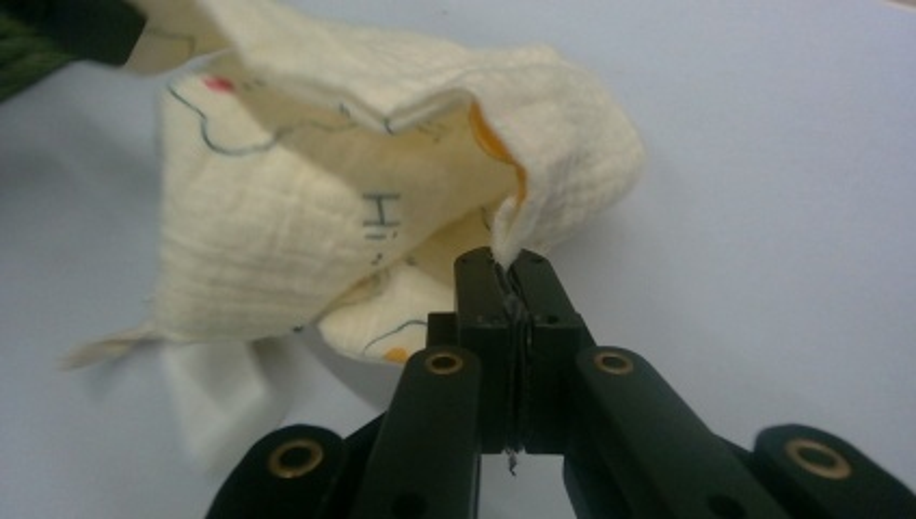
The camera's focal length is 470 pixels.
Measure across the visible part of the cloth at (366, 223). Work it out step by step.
Physical size ≈ 10.3 cm
Edge pixels: (163, 222), (578, 225)
Apparent size = √((578 - 163)² + (225 - 222)²) = 415 px
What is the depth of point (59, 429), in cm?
15.8
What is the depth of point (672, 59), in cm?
22.5
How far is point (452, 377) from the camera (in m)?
0.068
